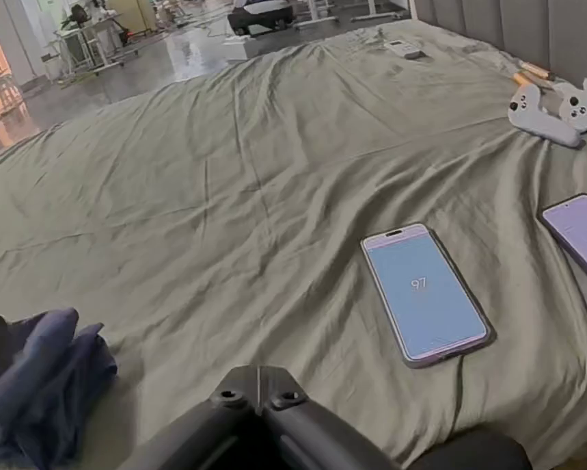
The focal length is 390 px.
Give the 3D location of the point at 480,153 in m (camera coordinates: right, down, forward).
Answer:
(0.241, -0.100, 0.457)

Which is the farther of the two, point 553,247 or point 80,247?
point 80,247

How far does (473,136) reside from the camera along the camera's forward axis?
1.629ft

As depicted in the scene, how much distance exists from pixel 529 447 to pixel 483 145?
375 millimetres

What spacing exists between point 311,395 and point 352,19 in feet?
13.237

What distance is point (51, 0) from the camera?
17.384ft

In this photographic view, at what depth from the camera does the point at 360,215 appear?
424mm

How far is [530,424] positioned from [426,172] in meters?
0.315

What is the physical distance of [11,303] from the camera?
423mm

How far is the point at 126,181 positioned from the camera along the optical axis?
0.619 meters

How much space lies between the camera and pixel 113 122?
924 millimetres

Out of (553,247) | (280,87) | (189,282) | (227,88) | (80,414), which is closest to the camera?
(80,414)

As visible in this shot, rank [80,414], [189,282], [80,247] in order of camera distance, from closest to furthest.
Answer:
[80,414] → [189,282] → [80,247]

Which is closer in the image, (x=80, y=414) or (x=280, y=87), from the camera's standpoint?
(x=80, y=414)

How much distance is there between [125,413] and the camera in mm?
290

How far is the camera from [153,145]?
72.1cm

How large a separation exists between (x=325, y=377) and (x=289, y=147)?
38.5 centimetres

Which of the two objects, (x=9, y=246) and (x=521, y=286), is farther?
(x=9, y=246)

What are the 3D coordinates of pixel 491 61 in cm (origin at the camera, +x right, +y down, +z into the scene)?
(41.7, -34.7, 68.5)

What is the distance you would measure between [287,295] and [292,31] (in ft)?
12.494

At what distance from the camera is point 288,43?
320.0cm

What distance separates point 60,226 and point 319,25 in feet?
12.420

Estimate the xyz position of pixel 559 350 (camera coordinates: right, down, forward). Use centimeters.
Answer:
(20.4, 9.1, 24.8)
